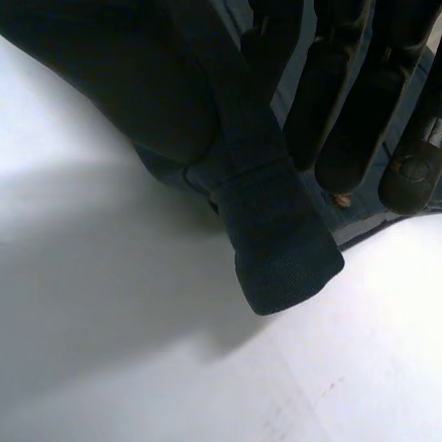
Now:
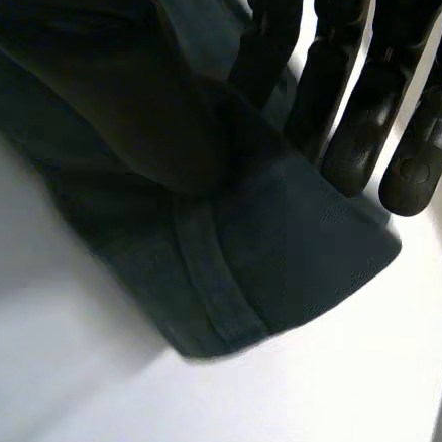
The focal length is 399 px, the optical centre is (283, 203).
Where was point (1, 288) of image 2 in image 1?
out of view
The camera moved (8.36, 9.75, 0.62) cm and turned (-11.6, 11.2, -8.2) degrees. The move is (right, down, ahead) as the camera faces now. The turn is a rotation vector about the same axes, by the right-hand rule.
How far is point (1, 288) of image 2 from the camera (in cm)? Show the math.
Match in image 1: out of view, so can't triangulate
Depth: about 14.4 cm
